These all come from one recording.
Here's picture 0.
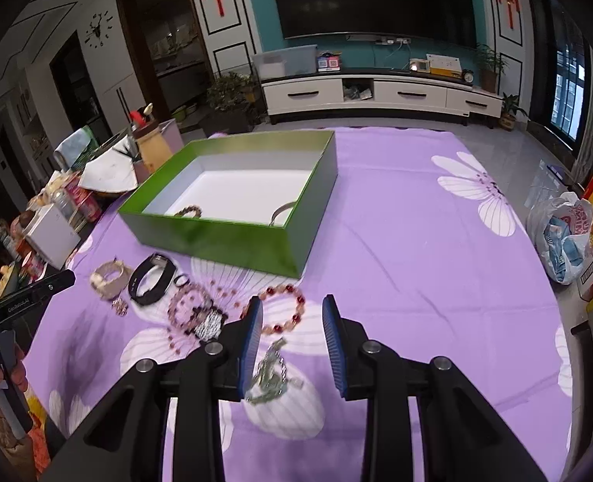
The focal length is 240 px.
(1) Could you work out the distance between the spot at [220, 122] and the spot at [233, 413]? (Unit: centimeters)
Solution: 190.6
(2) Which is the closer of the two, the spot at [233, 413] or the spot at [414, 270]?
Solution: spot at [233, 413]
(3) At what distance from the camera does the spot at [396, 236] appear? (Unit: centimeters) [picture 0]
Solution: 26.0
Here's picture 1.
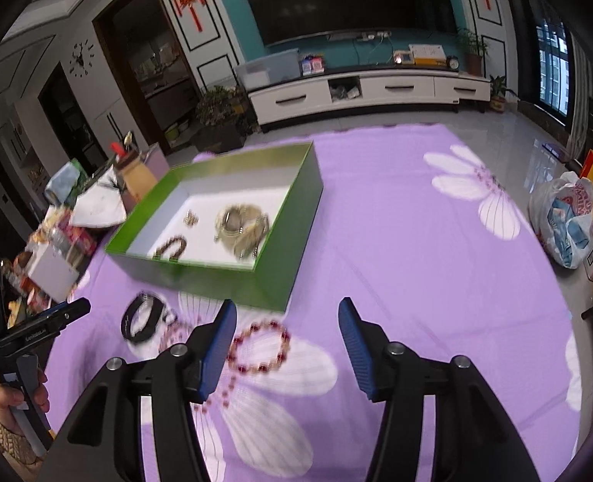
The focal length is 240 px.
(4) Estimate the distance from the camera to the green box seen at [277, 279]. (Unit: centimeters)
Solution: 20.2
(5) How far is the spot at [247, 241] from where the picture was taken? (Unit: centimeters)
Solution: 27.2
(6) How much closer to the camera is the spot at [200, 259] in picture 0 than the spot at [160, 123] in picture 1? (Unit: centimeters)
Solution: 218.1
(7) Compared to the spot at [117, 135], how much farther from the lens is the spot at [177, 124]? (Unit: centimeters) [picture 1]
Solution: 76.9
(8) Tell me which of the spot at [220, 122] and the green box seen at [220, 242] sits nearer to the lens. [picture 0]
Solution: green box seen at [220, 242]
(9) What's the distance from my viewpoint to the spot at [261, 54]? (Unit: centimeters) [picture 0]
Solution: 136.0
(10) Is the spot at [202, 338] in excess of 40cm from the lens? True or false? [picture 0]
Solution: false
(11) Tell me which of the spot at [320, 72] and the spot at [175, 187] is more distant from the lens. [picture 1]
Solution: spot at [320, 72]
